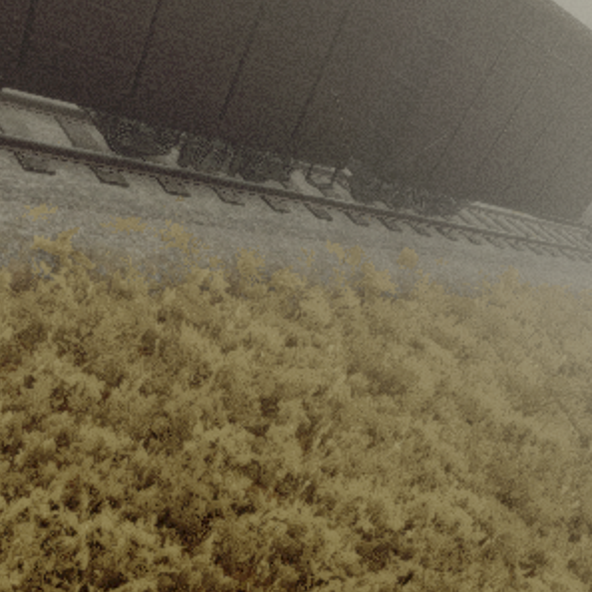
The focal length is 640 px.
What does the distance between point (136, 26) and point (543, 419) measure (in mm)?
7936

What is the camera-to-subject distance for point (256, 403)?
684 centimetres

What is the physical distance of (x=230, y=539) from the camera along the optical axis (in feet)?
17.7

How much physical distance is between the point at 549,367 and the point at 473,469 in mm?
5022

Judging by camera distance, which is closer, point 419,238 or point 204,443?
point 204,443

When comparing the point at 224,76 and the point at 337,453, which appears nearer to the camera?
the point at 337,453

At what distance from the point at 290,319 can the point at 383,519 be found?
3591mm

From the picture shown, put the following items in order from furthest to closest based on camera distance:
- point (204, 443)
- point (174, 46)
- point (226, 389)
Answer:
point (174, 46), point (226, 389), point (204, 443)

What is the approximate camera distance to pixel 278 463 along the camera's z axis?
6480 mm

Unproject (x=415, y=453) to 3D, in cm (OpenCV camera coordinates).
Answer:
(159, 210, 812)

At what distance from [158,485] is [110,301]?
215 centimetres

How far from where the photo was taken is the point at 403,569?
19.5 ft

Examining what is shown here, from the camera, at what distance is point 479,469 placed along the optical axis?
25.9ft

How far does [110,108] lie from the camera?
27.7 ft

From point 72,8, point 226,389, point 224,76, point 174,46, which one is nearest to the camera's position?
point 226,389

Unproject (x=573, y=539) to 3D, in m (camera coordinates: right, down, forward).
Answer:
(3.69, 3.24, 7.96)

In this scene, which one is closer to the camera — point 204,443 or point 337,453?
point 204,443

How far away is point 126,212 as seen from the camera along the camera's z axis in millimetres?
9249

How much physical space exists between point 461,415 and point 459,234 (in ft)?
25.3

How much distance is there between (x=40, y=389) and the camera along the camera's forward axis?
5.92 metres

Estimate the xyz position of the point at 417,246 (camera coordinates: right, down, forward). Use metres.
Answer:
(2.63, -0.99, 13.63)

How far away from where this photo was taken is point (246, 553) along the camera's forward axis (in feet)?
17.8

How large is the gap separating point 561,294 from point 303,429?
10550 millimetres
